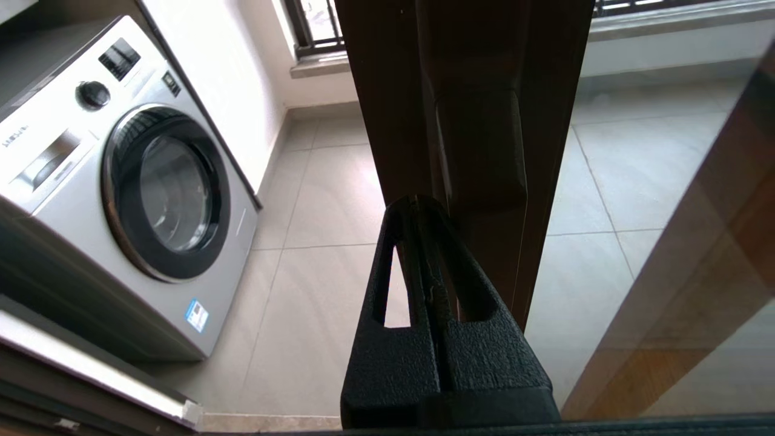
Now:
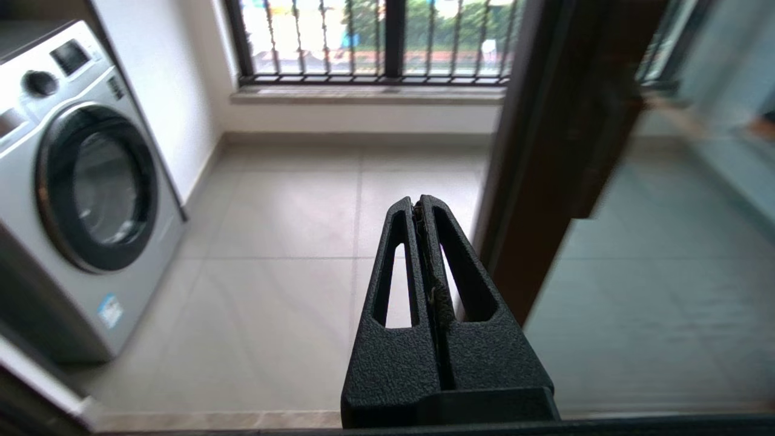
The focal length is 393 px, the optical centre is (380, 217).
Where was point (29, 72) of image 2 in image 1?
[80, 85]
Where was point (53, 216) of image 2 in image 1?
[125, 233]
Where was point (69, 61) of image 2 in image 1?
[121, 63]
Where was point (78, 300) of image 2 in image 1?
[163, 310]
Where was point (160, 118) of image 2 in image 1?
[221, 107]
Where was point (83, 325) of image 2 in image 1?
[173, 332]
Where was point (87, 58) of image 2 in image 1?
[138, 56]
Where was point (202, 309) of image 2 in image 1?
[284, 304]
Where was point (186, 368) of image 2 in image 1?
[274, 367]
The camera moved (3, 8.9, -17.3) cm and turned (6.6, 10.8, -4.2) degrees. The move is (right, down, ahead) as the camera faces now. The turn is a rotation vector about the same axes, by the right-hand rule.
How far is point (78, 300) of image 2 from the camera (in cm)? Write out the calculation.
In image 1: (163, 310)
Lens distortion: small
With the camera's turn undone = (163, 310) rotated by (-6.6, -10.8, 4.2) degrees = (33, 354)
Shift in y = 354 − 300 = 54 px
Pixels from centre = 354 − 217 = 137 px
Depth = (focal length × move down − pixels from centre × move ahead) / shift = (393 × 8.9 − 137 × (-17.3)) / 54 = (3497.7 − (-2370.1)) / 54 = 5867.8 / 54 = 108.7 cm
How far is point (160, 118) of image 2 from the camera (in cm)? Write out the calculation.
In image 1: (221, 107)
Lens distortion: small
With the camera's turn undone = (221, 107) rotated by (-6.6, -10.8, 4.2) degrees = (141, 131)
Shift in x = 141 − 160 = -19 px
Pixels from centre = 141 − 380 = -239 px
Depth = (focal length × move right − pixels from centre × move ahead) / shift = (393 × 3 − (-239) × (-17.3)) / (-19) = (1179 − 4134.7) / (-19) = -2955.7 / (-19) = 155.6 cm
